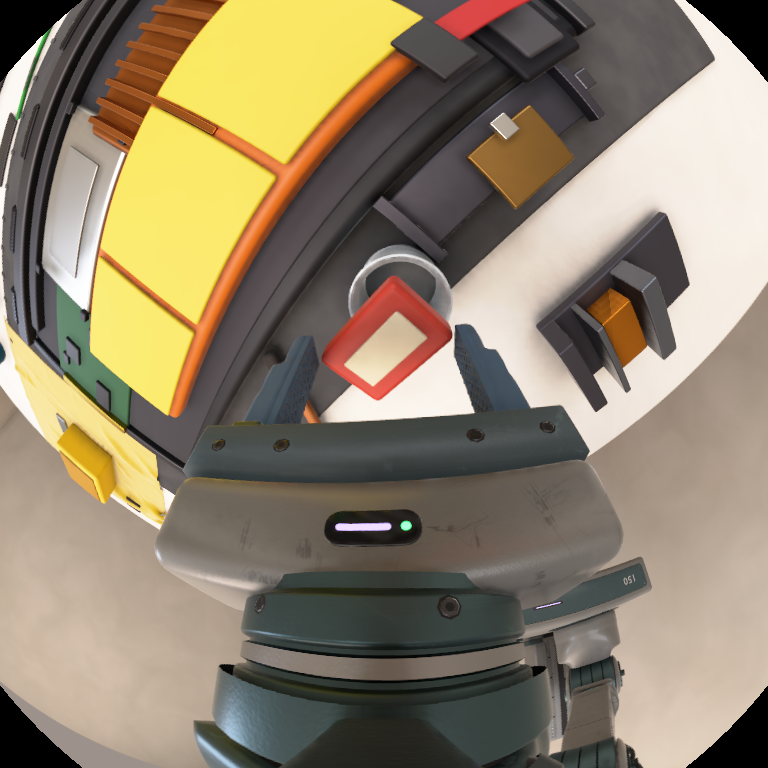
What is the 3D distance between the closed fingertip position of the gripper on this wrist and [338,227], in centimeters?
9.3

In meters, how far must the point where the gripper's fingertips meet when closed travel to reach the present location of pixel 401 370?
0.017

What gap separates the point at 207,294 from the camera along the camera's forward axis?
17.7cm

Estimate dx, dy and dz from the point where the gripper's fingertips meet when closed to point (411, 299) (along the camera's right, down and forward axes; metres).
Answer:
(0.013, -0.020, -0.021)

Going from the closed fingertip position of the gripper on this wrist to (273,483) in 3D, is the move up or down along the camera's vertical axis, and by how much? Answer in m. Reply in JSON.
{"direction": "down", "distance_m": 0.046}

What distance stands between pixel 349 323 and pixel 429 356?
4.7 centimetres

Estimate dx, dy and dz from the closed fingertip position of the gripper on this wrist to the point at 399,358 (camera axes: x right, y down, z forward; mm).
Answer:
(8, 8, -4)

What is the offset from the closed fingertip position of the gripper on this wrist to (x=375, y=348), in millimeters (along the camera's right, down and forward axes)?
(-5, 3, -7)

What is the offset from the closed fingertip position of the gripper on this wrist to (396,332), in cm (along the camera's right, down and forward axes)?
(0.6, -0.4, -1.4)

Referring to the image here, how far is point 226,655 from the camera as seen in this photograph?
1151 mm

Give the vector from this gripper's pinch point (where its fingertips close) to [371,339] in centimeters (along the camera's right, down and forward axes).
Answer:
(-0.7, -0.1, -1.0)

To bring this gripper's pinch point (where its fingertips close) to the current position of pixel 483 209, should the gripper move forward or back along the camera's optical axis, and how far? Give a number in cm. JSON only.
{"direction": "forward", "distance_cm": 2.0}

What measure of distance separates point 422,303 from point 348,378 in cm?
6.1

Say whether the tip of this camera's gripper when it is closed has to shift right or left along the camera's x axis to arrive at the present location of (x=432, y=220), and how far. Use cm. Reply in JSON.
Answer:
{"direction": "right", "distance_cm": 3.4}

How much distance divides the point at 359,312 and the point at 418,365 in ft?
0.143

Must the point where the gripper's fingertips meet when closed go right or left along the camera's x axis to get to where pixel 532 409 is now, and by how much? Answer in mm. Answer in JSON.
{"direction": "right", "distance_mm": 42}

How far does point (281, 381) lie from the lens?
0.122 m

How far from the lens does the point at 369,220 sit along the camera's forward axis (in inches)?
7.64

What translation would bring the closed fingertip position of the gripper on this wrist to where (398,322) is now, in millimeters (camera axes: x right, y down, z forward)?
(7, -9, -17)

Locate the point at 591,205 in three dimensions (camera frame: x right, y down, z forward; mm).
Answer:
(174, -149, 171)
